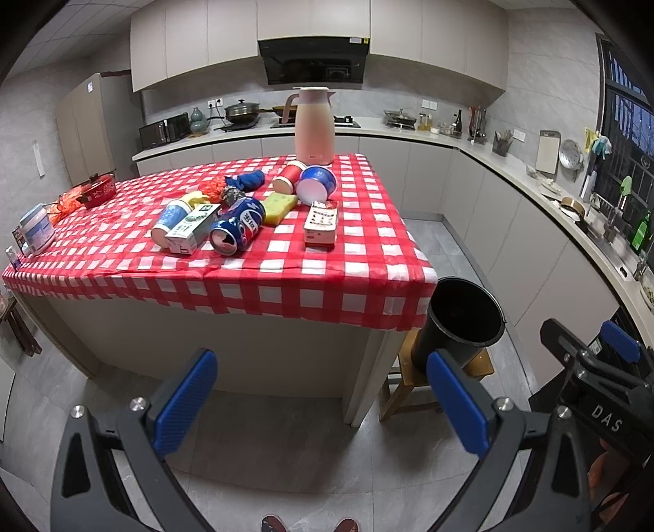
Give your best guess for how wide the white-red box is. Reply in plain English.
A gripper closing on the white-red box needs an opening of about 5.2 centimetres.
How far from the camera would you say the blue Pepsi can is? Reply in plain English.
Judging by eye, the blue Pepsi can is 36.5 centimetres from the camera.
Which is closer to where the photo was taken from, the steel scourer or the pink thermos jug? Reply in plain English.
Of the steel scourer and the pink thermos jug, the one in front from the camera's view is the steel scourer.
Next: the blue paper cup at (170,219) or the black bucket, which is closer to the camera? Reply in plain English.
Of the blue paper cup at (170,219) and the black bucket, nearest the camera position is the blue paper cup.
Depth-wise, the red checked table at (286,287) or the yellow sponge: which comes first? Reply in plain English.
Depth-wise, of the red checked table and the yellow sponge, the nearer is the red checked table.
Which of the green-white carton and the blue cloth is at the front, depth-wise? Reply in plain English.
Between the green-white carton and the blue cloth, the one that comes first in depth is the green-white carton.
